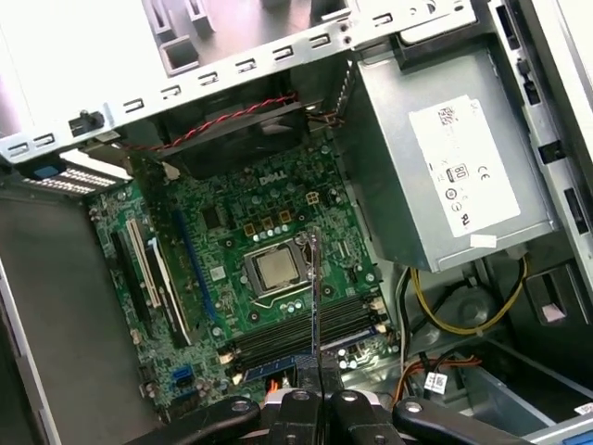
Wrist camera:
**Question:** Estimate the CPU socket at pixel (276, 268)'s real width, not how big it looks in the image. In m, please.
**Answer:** around 0.056 metres

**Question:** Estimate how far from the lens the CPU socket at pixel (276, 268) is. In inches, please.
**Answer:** around 13.8 inches

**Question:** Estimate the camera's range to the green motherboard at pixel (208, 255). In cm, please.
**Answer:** around 35.7 centimetres

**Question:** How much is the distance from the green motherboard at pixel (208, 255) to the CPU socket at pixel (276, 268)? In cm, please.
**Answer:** around 6.7 centimetres

